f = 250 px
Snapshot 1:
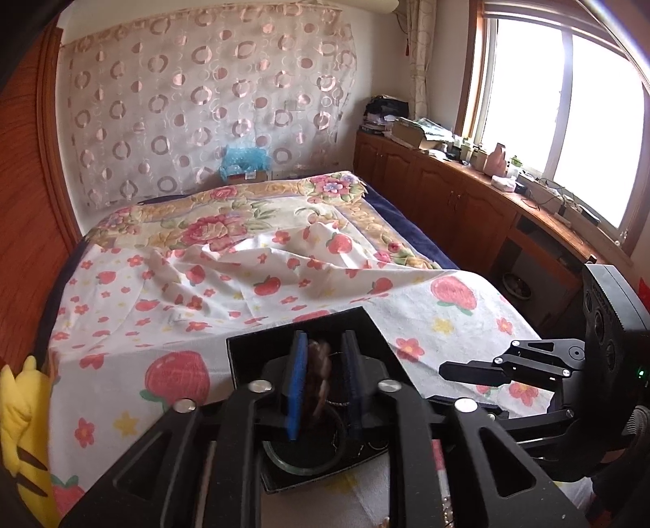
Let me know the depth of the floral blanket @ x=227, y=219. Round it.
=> 98 cm
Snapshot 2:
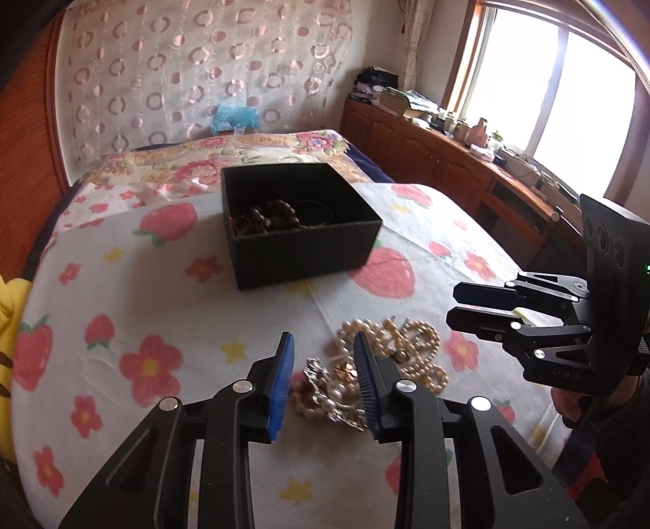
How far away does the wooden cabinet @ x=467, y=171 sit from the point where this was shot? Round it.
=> 114 cm
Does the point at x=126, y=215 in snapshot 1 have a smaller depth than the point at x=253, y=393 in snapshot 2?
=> no
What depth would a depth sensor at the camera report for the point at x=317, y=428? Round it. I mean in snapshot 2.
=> 14 cm
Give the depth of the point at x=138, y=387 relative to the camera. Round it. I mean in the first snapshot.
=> 19 cm
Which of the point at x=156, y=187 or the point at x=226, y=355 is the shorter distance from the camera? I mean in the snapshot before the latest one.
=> the point at x=226, y=355
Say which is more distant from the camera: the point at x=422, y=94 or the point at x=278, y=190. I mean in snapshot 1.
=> the point at x=422, y=94
